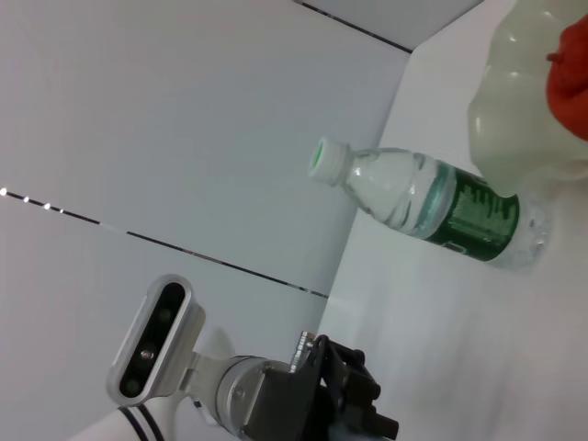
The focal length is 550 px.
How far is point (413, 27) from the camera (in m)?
0.780
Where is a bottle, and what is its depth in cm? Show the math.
Position in the image: (427, 199)
Opposite edges: (313, 155), (544, 244)
Size in the image = √((544 - 313)² + (244 - 155)²) = 248 px
Physical size ≈ 17.8 cm
Distance = focal length · physical size / size in the image = 550 · 17.8 / 248 = 39.5 cm
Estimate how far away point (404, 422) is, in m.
0.509
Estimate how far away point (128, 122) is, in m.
0.779
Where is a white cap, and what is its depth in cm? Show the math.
Position in the image: (332, 155)
Opposite edges: (321, 181), (337, 141)
Size in the image = √((337 - 321)² + (181 - 141)²) = 43 px
Physical size ≈ 3.0 cm
Distance = focal length · physical size / size in the image = 550 · 3.0 / 43 = 38.4 cm
